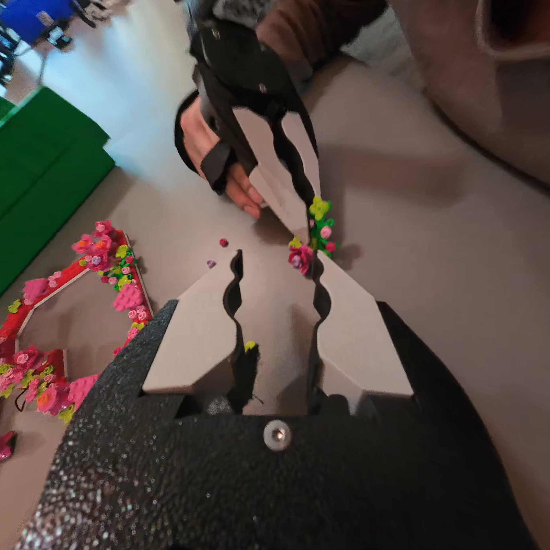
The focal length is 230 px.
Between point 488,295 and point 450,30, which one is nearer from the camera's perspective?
point 488,295

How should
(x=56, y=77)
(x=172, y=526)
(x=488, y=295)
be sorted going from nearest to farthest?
(x=172, y=526), (x=488, y=295), (x=56, y=77)

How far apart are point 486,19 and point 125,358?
10.41 inches

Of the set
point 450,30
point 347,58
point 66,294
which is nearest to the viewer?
point 450,30

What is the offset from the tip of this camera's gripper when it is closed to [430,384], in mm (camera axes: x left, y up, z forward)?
(-43, -45, -89)

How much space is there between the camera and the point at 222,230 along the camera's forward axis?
0.232 metres

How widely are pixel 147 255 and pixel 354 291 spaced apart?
228 millimetres

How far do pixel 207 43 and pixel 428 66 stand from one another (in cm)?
18.3

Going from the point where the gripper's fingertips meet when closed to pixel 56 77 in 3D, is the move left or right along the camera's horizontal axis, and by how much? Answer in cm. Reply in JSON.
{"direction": "left", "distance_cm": 64.9}

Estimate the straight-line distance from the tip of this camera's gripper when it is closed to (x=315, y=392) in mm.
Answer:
94

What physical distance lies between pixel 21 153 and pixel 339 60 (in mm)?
392

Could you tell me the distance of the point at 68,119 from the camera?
10.93 inches

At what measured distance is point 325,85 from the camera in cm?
28.3

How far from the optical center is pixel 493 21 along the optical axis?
0.485ft

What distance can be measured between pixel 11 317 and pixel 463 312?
41.5cm

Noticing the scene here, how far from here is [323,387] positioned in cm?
7.4

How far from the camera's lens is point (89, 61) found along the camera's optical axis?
0.657 m

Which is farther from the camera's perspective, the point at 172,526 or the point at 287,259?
the point at 287,259

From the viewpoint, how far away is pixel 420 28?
0.187 metres

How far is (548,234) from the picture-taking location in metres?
0.149

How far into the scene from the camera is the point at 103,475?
46 mm

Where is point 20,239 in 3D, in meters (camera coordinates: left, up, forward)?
(0.312, 0.044, 0.283)

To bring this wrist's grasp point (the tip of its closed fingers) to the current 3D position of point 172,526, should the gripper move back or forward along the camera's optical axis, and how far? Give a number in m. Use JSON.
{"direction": "back", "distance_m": 0.114}

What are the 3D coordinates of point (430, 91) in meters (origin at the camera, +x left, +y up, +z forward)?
(-0.141, 0.167, 0.210)

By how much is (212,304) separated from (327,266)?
58 mm

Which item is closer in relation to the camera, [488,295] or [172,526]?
[172,526]

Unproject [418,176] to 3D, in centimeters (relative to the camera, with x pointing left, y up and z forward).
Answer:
(-12.1, 8.3, 19.4)
